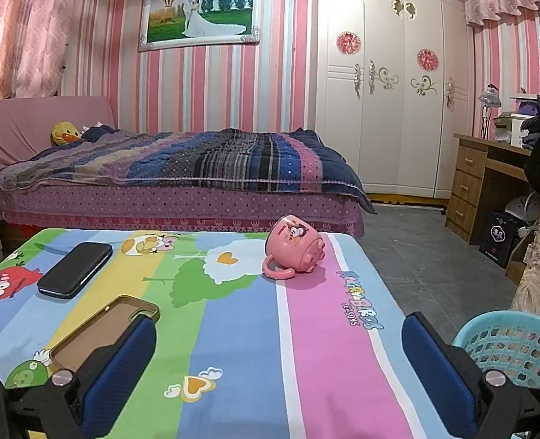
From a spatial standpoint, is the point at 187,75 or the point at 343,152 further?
the point at 187,75

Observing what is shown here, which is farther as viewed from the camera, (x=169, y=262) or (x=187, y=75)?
(x=187, y=75)

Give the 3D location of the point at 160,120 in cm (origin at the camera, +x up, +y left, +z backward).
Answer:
(108.7, 121.3, -304.5)

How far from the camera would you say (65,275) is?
0.393 metres

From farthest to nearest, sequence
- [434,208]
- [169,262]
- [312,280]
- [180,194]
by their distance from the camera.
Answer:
[434,208], [180,194], [169,262], [312,280]

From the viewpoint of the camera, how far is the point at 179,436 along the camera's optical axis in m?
0.198

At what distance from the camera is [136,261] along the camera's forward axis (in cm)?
47.7

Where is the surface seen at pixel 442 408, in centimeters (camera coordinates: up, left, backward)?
(-5.7, -5.2, -6.7)

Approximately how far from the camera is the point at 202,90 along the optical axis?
115.51 inches

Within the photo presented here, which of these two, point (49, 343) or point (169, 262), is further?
point (169, 262)

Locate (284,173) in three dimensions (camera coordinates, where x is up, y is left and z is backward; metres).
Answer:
(0.185, -0.056, -1.200)

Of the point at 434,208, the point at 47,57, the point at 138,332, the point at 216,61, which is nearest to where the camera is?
the point at 138,332

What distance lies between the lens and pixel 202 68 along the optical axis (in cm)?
284.9

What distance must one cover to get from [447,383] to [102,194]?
1423 mm

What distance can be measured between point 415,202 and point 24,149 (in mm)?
3368

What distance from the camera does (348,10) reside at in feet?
6.871

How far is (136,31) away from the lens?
266.9 cm

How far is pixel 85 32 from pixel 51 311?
10.792 ft

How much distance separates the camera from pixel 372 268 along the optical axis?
48.6cm

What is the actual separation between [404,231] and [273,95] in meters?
1.902

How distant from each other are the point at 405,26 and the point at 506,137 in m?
1.320

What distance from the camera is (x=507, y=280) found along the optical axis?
130.5 cm

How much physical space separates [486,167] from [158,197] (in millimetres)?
1953
